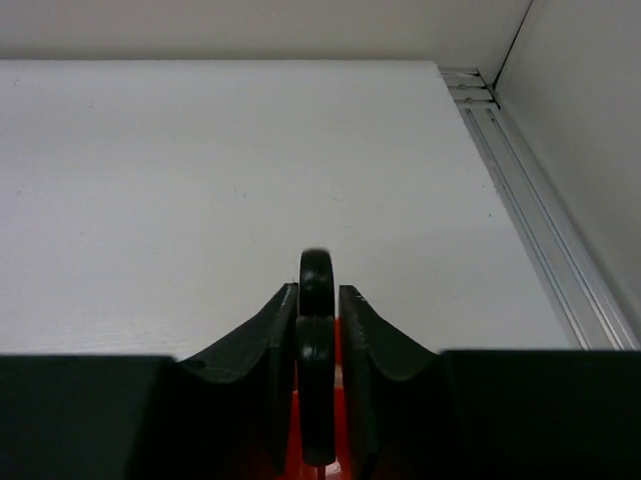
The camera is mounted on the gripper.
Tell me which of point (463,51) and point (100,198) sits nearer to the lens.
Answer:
point (100,198)
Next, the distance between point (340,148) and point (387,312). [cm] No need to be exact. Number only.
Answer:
20
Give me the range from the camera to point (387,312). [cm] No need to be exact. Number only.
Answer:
33
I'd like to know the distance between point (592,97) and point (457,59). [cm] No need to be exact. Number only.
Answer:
20
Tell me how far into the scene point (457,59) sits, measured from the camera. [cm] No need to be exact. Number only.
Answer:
57
